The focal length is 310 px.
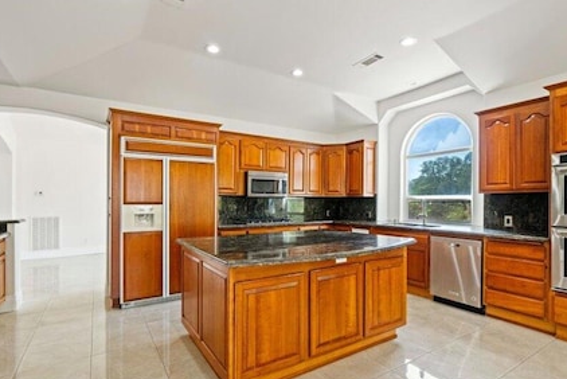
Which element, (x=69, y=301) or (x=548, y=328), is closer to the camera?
(x=548, y=328)

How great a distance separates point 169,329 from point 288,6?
11.0 ft

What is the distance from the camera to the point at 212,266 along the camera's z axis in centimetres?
227

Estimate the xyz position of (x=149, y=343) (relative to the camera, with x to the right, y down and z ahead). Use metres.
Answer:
(-1.21, 1.40, 2.83)

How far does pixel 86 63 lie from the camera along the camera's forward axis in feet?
12.5

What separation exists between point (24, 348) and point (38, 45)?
2.85 m

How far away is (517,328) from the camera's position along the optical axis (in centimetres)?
311

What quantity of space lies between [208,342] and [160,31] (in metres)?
3.23

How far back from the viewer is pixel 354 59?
13.3 ft

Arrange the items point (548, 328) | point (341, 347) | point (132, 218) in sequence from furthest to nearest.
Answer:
point (132, 218) > point (548, 328) > point (341, 347)

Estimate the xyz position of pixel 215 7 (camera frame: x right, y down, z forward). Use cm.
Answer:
(-64, -173, 308)

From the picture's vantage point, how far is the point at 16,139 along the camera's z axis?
697 centimetres

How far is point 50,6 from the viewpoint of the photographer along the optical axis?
8.92 feet

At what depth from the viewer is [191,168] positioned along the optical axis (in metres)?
4.28

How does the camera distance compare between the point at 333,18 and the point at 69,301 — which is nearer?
the point at 333,18

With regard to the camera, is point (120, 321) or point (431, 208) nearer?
point (120, 321)

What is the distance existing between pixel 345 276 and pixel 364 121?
387cm

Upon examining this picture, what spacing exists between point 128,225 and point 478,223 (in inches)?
182

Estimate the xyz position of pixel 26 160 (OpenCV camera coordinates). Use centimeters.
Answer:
(-565, -62, 711)

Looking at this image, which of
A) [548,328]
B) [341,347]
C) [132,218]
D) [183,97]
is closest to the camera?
[341,347]

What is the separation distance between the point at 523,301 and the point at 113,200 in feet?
15.5

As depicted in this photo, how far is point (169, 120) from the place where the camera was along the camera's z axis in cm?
414

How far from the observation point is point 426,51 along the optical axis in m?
3.75
